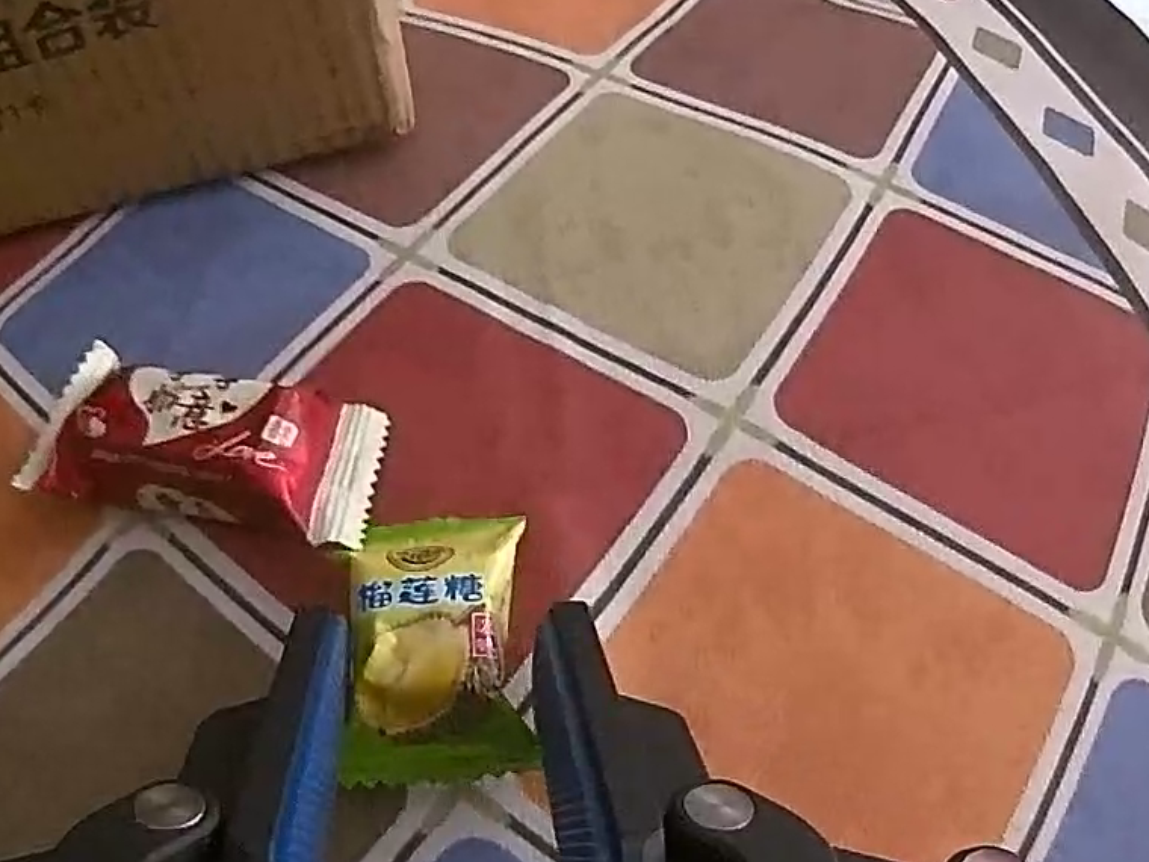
Q: If paint floods the photo upward from the bottom, does the red snack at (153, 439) stay clear of it longer than the green candy packet at (430, 590)? Return JSON.
A: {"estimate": "yes"}
Q: To line the red snack up horizontally with the green candy packet at (430, 590) in the image, which way should it slide, left or right? Return JSON.
A: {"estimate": "right"}
Q: With left and right reversed by mistake, which of the green candy packet at (430, 590) or the red snack would be picked as 'the one on the right'? Return JSON.
A: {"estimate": "the red snack"}
Q: Suppose the picture is drawn on a screen starting at its bottom row. Which shows up first, the green candy packet at (430, 590) or the red snack? Return JSON.
A: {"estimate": "the green candy packet"}
